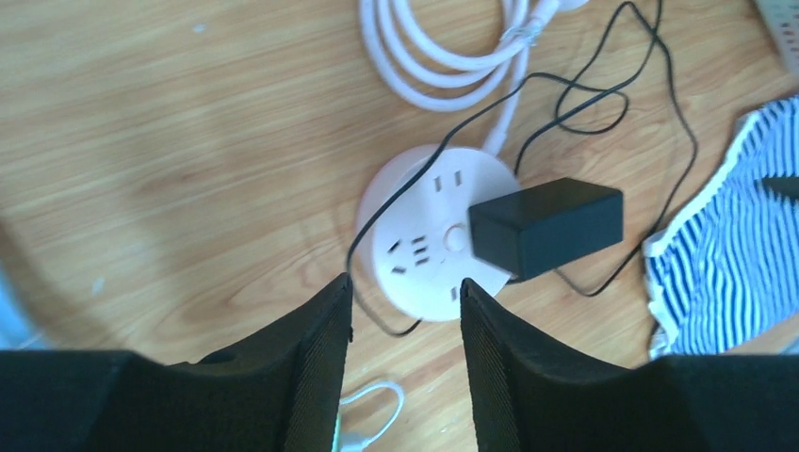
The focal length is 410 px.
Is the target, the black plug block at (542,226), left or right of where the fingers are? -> Right.
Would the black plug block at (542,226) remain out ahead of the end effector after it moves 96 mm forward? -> No.
